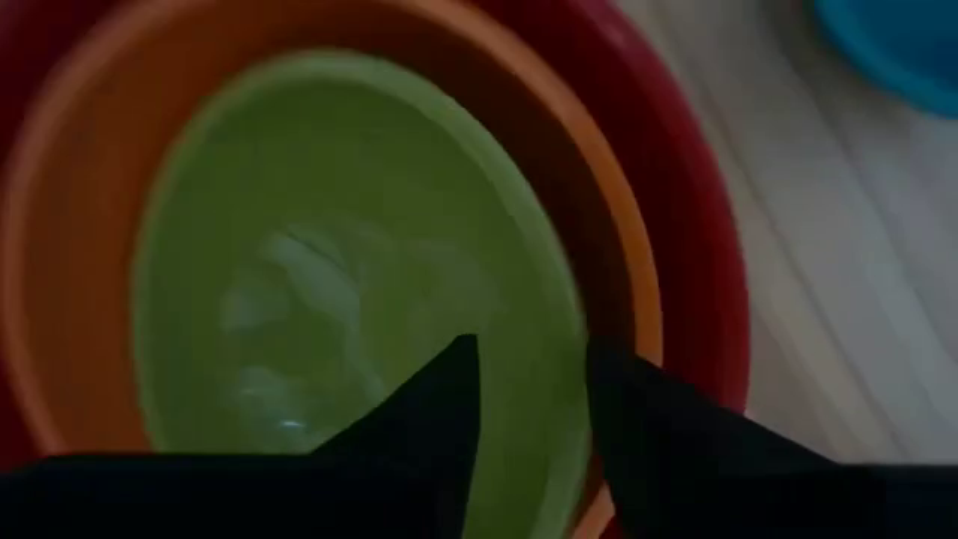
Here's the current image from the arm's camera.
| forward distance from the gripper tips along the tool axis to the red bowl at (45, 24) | 7.7 cm |
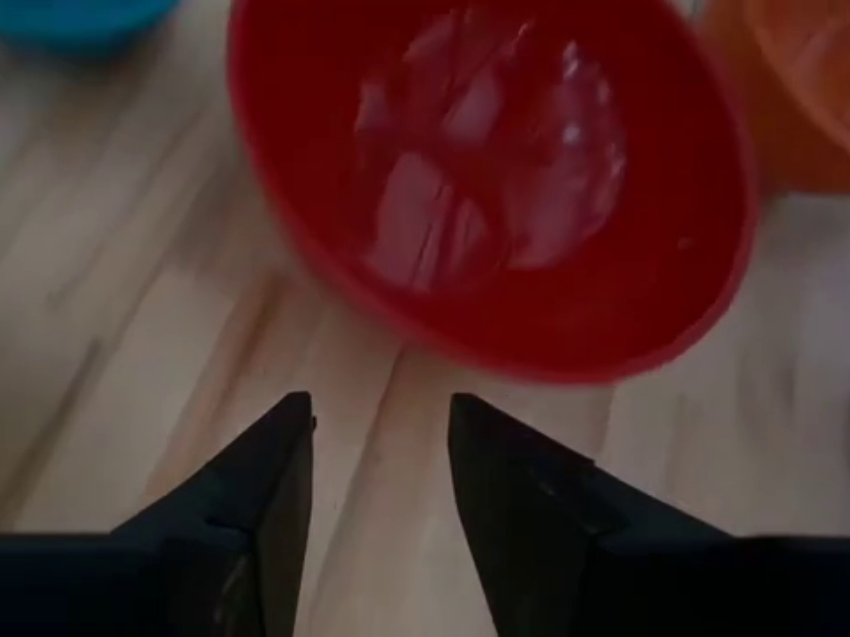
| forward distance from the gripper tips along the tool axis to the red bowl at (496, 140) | 24.7 cm |
